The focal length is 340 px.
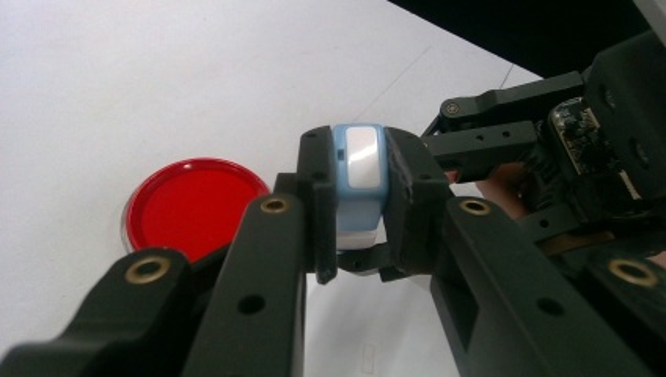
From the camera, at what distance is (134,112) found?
0.759ft

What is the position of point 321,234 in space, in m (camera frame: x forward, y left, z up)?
(0.088, 0.003, -0.012)

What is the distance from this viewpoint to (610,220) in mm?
114

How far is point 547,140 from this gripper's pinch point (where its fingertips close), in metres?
0.085

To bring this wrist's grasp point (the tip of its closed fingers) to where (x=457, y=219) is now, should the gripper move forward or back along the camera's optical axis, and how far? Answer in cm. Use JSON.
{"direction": "back", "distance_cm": 3.3}

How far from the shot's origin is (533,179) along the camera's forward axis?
156 mm

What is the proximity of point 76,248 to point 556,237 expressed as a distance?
21.6 centimetres

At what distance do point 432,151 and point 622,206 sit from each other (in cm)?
6.6

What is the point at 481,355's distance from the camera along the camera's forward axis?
0.064m

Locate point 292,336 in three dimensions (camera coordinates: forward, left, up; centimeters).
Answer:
(5.0, 0.6, -2.2)

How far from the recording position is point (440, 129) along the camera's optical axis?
15.2 cm

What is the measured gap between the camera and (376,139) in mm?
106

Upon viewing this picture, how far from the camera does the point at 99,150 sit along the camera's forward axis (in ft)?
0.679

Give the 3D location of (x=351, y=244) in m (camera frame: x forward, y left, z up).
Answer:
(0.127, -0.007, -0.021)

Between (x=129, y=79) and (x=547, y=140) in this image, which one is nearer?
(x=547, y=140)

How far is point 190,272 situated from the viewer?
0.066 meters

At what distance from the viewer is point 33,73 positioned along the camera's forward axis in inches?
9.06

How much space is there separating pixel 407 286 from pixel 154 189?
0.504 feet

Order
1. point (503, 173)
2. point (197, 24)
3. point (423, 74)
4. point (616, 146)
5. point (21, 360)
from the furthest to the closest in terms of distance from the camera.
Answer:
point (423, 74) → point (197, 24) → point (503, 173) → point (616, 146) → point (21, 360)

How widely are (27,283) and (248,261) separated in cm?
15.9

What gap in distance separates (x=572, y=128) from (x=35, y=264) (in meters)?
0.241

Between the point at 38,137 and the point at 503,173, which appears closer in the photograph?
the point at 503,173

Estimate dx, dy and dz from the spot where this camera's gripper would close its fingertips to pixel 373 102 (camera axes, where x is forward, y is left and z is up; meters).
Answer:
(0.196, -0.031, 0.072)

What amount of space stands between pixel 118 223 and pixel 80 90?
0.114 m

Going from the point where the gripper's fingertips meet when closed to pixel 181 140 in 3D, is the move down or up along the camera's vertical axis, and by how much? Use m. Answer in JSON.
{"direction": "up", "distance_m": 0.027}

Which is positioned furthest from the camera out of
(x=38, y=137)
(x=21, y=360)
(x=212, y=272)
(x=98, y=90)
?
(x=98, y=90)

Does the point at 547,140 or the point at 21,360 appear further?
the point at 547,140
